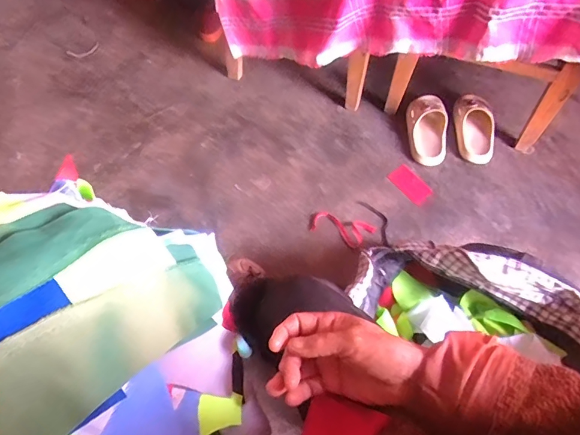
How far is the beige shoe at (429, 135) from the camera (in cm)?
111.7
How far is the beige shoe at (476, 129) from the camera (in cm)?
112.1
